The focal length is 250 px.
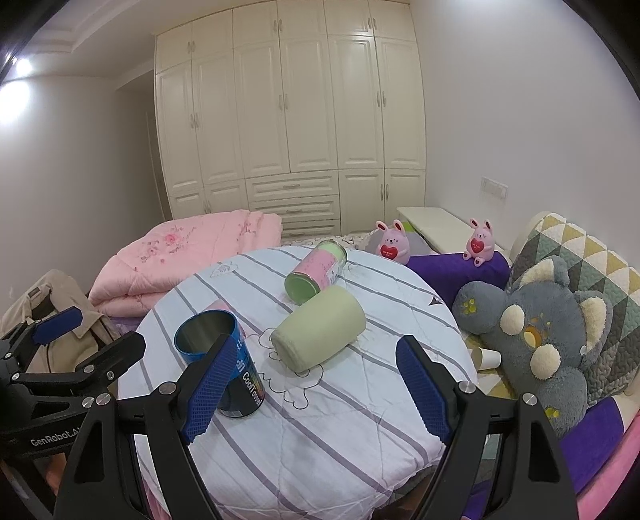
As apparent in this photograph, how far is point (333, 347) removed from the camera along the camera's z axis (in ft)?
0.917

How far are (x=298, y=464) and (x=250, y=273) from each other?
394 millimetres

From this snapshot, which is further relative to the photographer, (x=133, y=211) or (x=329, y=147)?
(x=133, y=211)

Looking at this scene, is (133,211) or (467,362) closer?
(467,362)

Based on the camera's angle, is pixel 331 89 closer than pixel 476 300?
No

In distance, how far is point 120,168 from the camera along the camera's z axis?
6.764 feet

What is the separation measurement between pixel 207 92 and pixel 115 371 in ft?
7.390

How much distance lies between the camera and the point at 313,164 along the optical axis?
1.873 m

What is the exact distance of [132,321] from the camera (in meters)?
0.936

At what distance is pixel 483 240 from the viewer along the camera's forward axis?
2.337ft

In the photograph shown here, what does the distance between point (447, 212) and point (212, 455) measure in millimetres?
1891

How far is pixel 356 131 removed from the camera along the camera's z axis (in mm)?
1732

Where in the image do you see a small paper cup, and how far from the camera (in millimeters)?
[486,357], 544 millimeters

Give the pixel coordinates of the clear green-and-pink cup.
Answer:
(316,272)

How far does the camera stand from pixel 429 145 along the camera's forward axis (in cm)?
168.9

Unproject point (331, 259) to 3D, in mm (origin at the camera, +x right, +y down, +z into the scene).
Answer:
(27, -25, 426)

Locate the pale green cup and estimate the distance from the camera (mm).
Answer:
(320, 330), 272 mm

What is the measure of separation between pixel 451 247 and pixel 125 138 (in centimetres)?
356.2

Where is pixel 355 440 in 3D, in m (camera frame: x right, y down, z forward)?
(0.039, 0.163, 0.200)

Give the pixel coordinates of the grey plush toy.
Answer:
(540, 320)

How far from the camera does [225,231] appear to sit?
1275 millimetres
